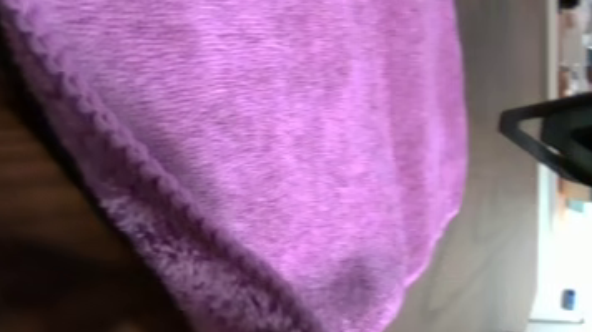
From the lens, the spot at (27, 223) is about nine centimetres away.
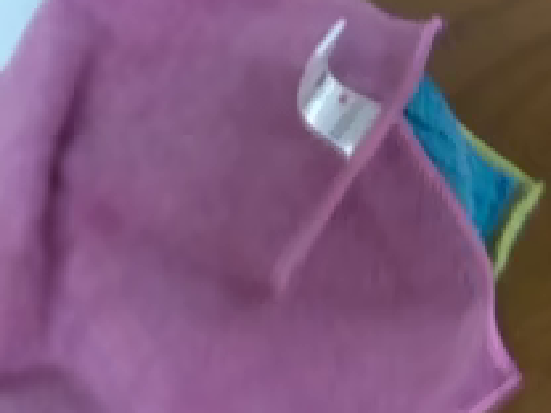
From the lens, the spot at (343, 297) is about twenty-six centimetres away.
